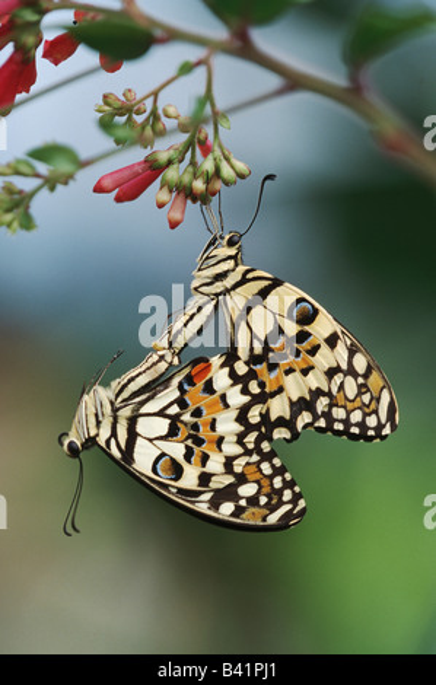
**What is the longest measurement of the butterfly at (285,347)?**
5.1 centimeters

